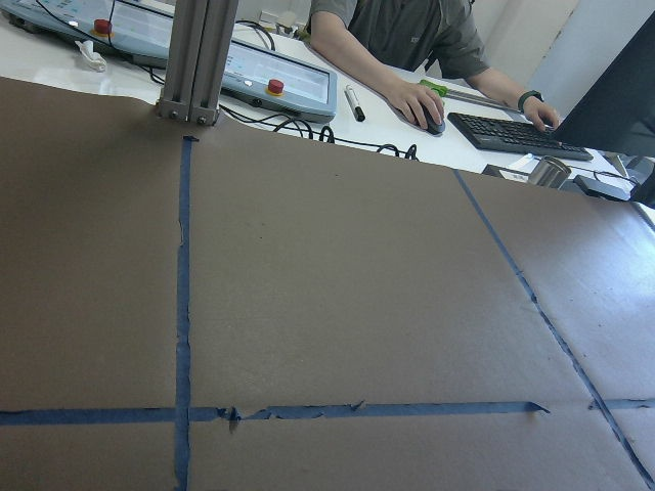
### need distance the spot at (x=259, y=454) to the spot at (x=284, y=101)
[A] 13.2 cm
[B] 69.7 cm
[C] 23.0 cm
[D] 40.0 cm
B

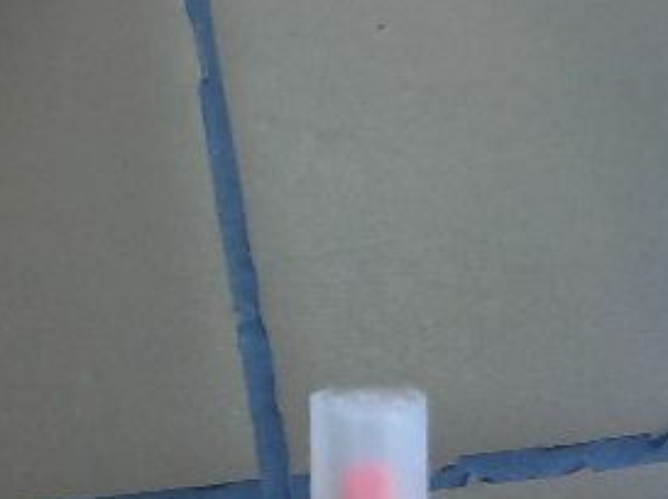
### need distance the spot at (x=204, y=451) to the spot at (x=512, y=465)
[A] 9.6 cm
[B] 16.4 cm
A

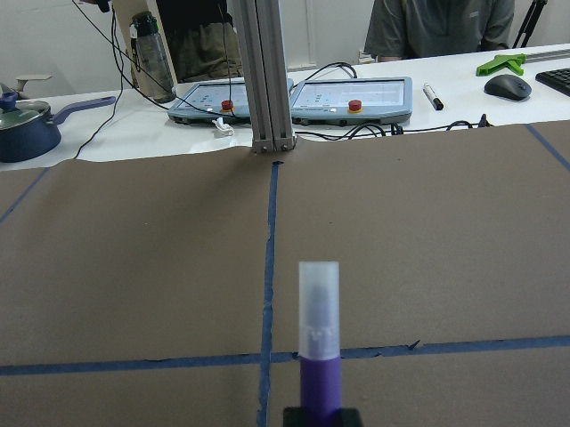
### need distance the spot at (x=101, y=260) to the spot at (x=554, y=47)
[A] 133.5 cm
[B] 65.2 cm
A

